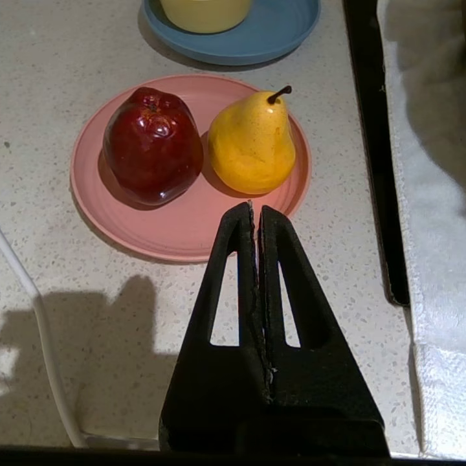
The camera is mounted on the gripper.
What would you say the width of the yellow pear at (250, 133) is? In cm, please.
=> roughly 6.2cm
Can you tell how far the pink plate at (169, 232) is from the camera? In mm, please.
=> roughly 342mm
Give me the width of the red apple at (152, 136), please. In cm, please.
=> roughly 7.5cm
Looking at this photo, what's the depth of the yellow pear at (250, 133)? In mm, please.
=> roughly 301mm
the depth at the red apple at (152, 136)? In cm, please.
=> roughly 28.8cm
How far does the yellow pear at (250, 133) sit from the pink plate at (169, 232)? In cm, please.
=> roughly 10.1cm
